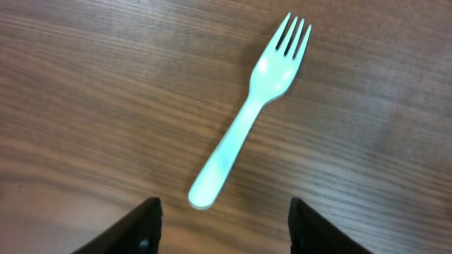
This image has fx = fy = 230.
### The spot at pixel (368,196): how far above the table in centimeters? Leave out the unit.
0.0

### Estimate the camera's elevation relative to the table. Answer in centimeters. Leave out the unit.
15.5

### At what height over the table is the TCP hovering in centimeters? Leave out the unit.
8.1

